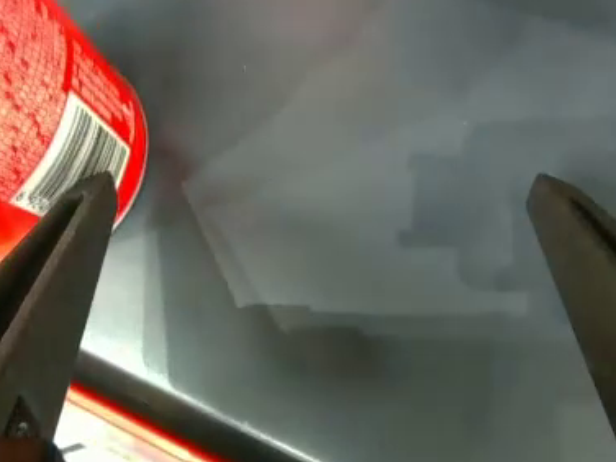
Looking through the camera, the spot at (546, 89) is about 14.9 centimeters away.
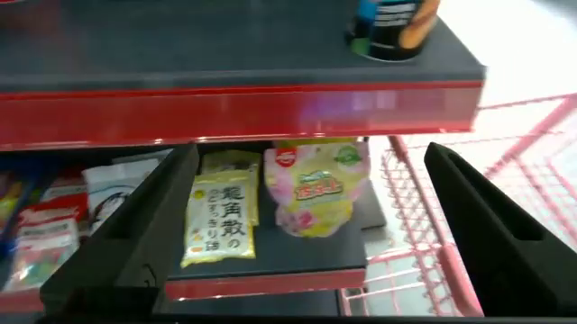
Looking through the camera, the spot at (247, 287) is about 53.8 centimeters away.
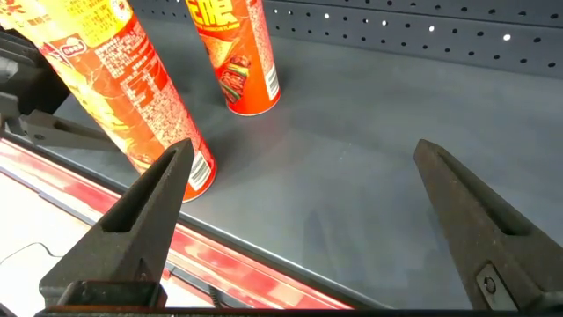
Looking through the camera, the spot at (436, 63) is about 34.3 centimeters away.
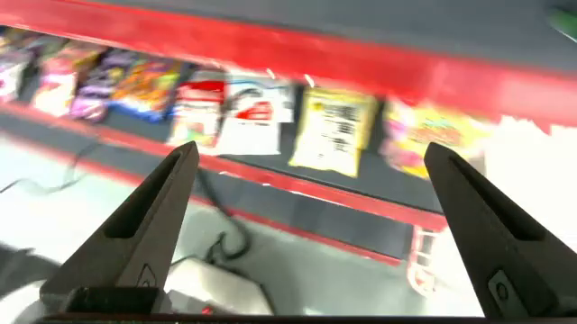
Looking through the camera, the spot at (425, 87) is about 23.0 centimeters away.
